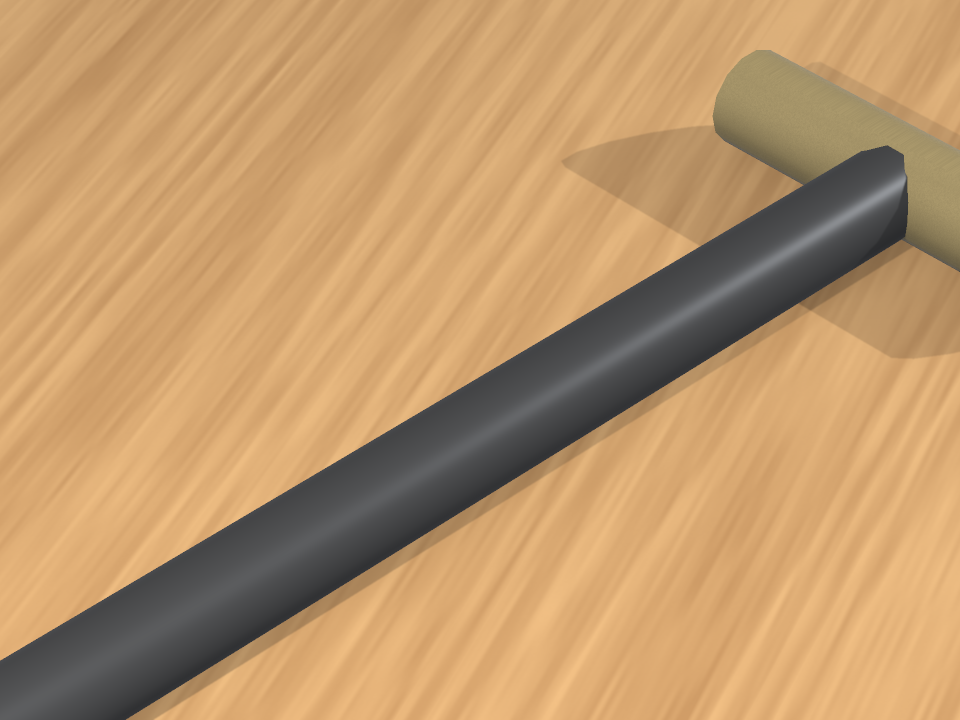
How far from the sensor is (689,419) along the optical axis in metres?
0.805

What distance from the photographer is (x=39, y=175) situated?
0.888m

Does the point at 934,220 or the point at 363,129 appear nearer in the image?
the point at 934,220

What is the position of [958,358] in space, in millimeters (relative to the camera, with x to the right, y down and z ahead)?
(117, 0, 823)

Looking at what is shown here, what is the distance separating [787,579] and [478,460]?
0.075 meters

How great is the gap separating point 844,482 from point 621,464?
0.052 meters

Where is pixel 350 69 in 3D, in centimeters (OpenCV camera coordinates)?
(-3.6, -8.0, 92.7)

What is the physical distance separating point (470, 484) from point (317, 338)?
8.5cm

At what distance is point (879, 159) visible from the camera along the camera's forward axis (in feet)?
2.776

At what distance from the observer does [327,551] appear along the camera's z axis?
29.08 inches

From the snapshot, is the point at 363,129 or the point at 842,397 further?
the point at 363,129

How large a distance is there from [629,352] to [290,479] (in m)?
0.085

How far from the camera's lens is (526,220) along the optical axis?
2.854 feet

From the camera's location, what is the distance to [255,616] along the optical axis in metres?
0.729

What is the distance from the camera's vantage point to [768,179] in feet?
2.900

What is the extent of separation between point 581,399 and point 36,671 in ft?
0.499

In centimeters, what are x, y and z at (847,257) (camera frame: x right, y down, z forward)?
(9.1, -2.5, 83.3)

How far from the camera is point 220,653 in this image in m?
0.726

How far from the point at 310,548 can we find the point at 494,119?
205mm

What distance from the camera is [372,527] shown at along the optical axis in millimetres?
746
